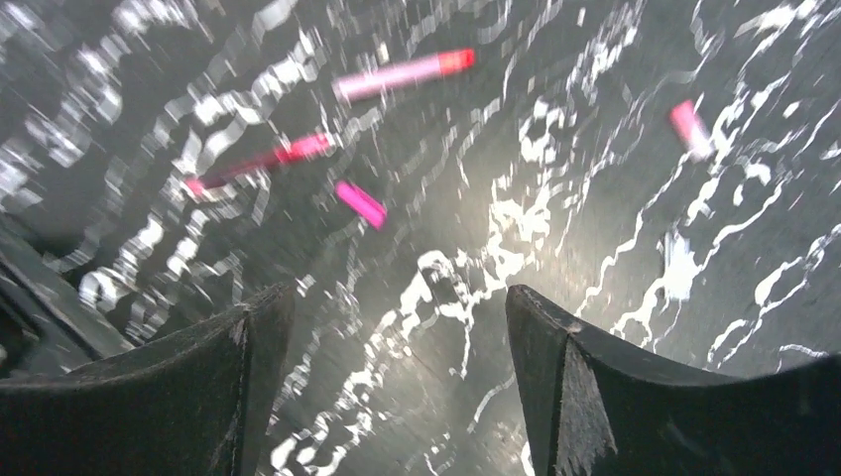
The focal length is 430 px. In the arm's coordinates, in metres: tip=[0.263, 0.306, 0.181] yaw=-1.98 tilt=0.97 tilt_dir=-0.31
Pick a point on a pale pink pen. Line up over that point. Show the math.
Pale pink pen: at (357, 86)
Where the gripper would land: (439, 286)
Gap right in the image ~ -0.058 m
Gap up in the image ~ 0.148 m
Image right, in the arm's axes = (cos(yaw), sin(yaw)) = (cos(-1.98), sin(-1.98)) = (-0.398, -0.917)
Image up, in the arm's axes = (-sin(yaw), cos(yaw)) = (0.917, -0.398)
Move = gap right * image right + gap up * image up = -0.058 * (-0.398, -0.917) + 0.148 * (0.917, -0.398) = (0.159, -0.006) m
New position = tip + move = (0.263, 0.306) + (0.159, -0.006) = (0.422, 0.300) m
Distance to move = sqrt(0.159**2 + (-0.006)**2) = 0.159 m
Lined up before the move (within 0.02 m)? 0.159 >= 0.02, so no
